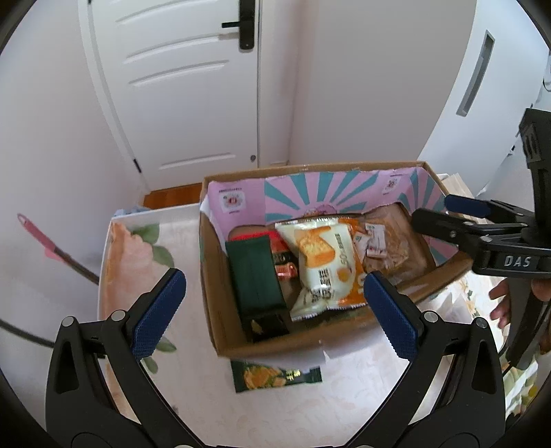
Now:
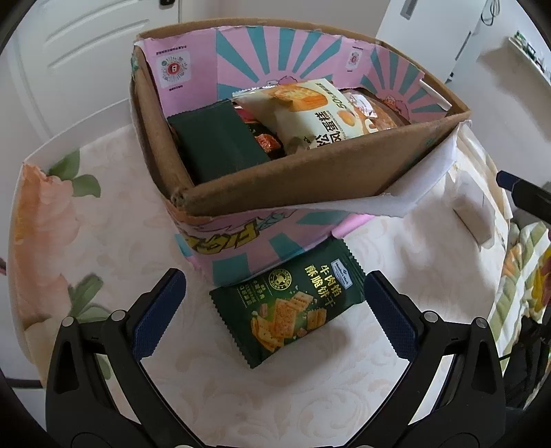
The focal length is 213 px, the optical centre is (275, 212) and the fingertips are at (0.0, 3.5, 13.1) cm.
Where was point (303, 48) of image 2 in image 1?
[341, 184]
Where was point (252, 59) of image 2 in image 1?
[294, 196]
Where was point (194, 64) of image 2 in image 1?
[248, 200]
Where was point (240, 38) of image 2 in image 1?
[284, 184]
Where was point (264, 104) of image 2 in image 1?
[293, 246]
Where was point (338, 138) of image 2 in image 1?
[328, 292]
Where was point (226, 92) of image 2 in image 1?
[272, 218]
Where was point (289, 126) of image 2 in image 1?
[302, 273]
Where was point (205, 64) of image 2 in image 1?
[256, 201]
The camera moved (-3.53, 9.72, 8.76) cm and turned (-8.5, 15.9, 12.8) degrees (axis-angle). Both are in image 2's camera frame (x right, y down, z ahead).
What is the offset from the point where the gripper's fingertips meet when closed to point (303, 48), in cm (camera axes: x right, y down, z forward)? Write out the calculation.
Match in image 1: (341, 184)
Lens distortion: too large to triangulate
Depth ≈ 18.5 cm
Right of the camera ≈ 3.2 cm
Down from the camera ≈ -18.3 cm
From the fingertips = (right, down, depth) - fingertips = (3.2, -18.3, 18.5) - (0.0, 3.5, 13.1) = (3.2, -21.8, 5.4) cm
Is that point where the fingertips would close? no
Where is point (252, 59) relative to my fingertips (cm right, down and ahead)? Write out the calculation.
Match in image 1: (294, 196)
Lens distortion: too large to triangulate
Depth ≈ 17.2 cm
Right of the camera ≈ -2.3 cm
Down from the camera ≈ -15.2 cm
From the fingertips = (right, down, depth) - fingertips = (-2.3, -15.2, 17.2) - (0.0, 3.5, 13.1) = (-2.3, -18.7, 4.1) cm
Is that point where the fingertips would close? no
